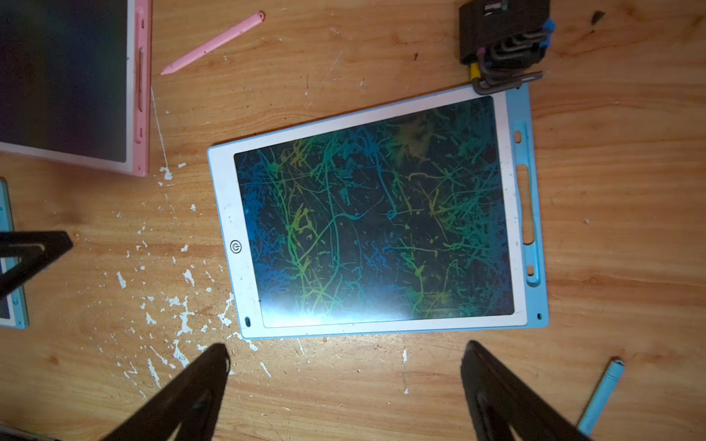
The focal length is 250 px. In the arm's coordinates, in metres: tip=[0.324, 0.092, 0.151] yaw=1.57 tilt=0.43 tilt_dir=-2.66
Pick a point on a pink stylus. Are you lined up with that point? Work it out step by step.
Pink stylus: pixel (256, 19)
Spot straight below the gripper: (379, 264)
Gap right in the image ≈ -0.115 m
Gap up in the image ≈ 0.208 m
Image right, in the arm's axes = (cos(yaw), sin(yaw)) = (cos(1.57), sin(1.57)) = (0.001, 1.000)
Image up, in the arm's axes = (-sin(yaw), cos(yaw)) = (-1.000, 0.001)
Move = gap right × image right + gap up × image up = -0.115 × (0.001, 1.000) + 0.208 × (-1.000, 0.001) = (-0.208, -0.115) m
Target = tip + move = (0.324, 0.092) + (-0.208, -0.115) = (0.116, -0.023) m
Length of the move = √((-0.208)² + (-0.115)²) = 0.238 m
Lined up (within 0.02 m)? 0.238 ≥ 0.02, so no
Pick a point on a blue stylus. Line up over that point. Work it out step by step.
Blue stylus: pixel (609, 382)
Spot straight below the gripper: (379, 264)
Gap right in the image ≈ 0.181 m
Gap up in the image ≈ -0.077 m
Image right, in the arm's axes = (cos(yaw), sin(yaw)) = (cos(1.57), sin(1.57)) = (0.001, 1.000)
Image up, in the arm's axes = (-sin(yaw), cos(yaw)) = (-1.000, 0.001)
Move = gap right × image right + gap up × image up = 0.181 × (0.001, 1.000) + (-0.077) × (-1.000, 0.001) = (0.077, 0.181) m
Target = tip + move = (0.324, 0.092) + (0.077, 0.181) = (0.401, 0.273) m
Length of the move = √(0.077² + 0.181²) = 0.197 m
Lined up before moving (within 0.02 m)? 0.197 ≥ 0.02, so no
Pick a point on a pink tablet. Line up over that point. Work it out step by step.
Pink tablet: pixel (74, 46)
Spot straight below the gripper: (379, 264)
Gap right in the image ≈ -0.343 m
Gap up in the image ≈ 0.211 m
Image right, in the arm's axes = (cos(yaw), sin(yaw)) = (cos(1.57), sin(1.57)) = (0.001, 1.000)
Image up, in the arm's axes = (-sin(yaw), cos(yaw)) = (-1.000, 0.001)
Move = gap right × image right + gap up × image up = -0.343 × (0.001, 1.000) + 0.211 × (-1.000, 0.001) = (-0.211, -0.343) m
Target = tip + move = (0.324, 0.092) + (-0.211, -0.343) = (0.113, -0.251) m
Length of the move = √((-0.211)² + (-0.343)²) = 0.403 m
Lined up before moving (within 0.02 m)? 0.403 ≥ 0.02, so no
